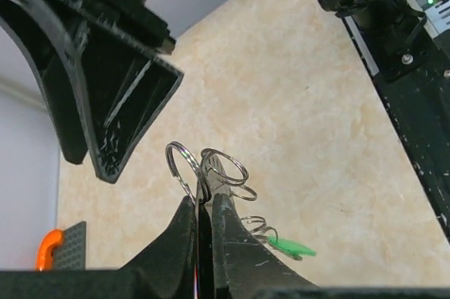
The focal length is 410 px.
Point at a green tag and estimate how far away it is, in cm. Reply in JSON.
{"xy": [288, 246], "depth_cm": 53.0}
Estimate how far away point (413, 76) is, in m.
0.508
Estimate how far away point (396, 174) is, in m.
0.484
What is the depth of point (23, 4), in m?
0.193
